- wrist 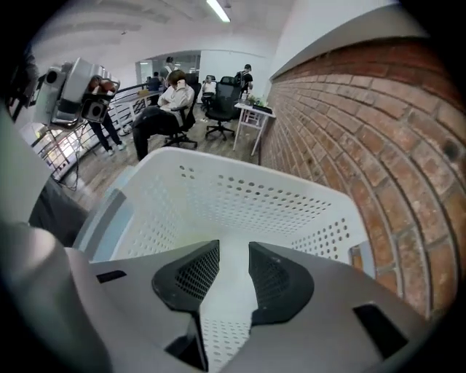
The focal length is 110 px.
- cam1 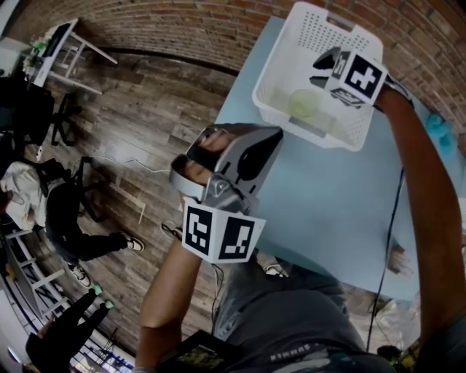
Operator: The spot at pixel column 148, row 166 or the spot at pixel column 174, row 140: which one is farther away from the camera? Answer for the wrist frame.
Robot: spot at pixel column 174, row 140
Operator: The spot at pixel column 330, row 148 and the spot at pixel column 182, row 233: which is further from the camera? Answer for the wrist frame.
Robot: spot at pixel column 330, row 148
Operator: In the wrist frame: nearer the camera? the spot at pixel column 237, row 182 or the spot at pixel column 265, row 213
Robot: spot at pixel column 237, row 182
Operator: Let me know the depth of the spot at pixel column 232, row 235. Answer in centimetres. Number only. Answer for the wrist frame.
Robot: 27.5
